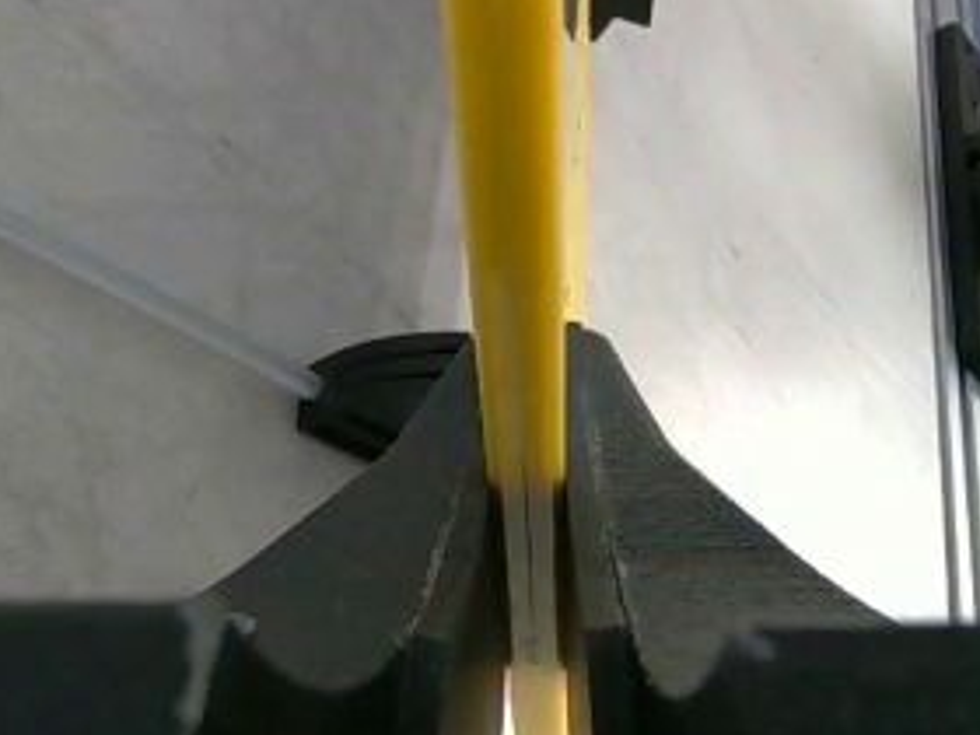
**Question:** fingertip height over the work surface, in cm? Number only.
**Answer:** 8.7

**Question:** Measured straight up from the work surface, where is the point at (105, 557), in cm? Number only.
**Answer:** 0.0

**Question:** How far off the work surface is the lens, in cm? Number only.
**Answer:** 17.5

